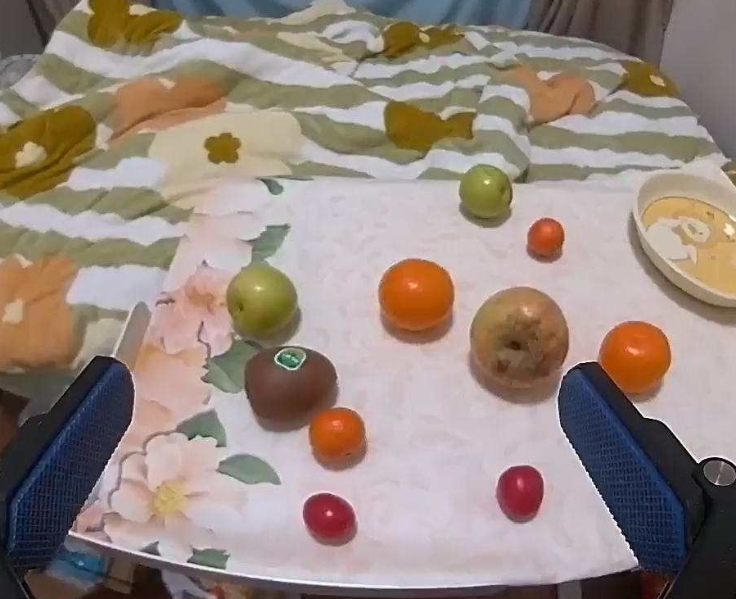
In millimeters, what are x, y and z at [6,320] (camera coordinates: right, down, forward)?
(-545, 55, 626)

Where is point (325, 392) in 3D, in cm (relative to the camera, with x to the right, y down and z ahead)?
(-2.9, 6.5, 34.4)

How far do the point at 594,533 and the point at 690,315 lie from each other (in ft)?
0.765

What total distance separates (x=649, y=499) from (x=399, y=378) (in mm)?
304

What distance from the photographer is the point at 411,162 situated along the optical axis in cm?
85.8

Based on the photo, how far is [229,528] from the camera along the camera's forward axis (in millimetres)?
296

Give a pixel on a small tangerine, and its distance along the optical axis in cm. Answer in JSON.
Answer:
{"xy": [338, 436], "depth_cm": 31.4}

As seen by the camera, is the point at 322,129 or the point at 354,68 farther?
the point at 354,68

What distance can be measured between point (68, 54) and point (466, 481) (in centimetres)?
118.8

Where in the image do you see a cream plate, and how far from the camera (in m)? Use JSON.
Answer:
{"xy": [656, 258], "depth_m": 0.424}

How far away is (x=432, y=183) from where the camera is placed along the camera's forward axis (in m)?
0.530

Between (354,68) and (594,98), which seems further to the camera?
(354,68)

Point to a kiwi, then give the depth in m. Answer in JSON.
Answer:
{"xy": [289, 381], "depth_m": 0.331}

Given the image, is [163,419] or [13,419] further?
[13,419]

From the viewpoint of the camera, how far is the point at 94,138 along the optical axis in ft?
2.923

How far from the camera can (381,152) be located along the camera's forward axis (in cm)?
87.5

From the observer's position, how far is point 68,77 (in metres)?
0.930

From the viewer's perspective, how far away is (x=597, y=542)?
0.285 m

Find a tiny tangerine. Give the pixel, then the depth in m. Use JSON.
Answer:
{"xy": [545, 238], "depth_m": 0.438}

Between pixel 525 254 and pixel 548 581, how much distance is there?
0.965 ft

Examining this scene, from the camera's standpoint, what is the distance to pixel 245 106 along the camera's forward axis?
948 mm

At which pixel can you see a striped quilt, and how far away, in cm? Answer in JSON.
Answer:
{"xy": [91, 209], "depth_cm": 78.1}

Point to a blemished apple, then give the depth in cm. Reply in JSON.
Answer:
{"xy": [518, 340], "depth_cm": 33.6}
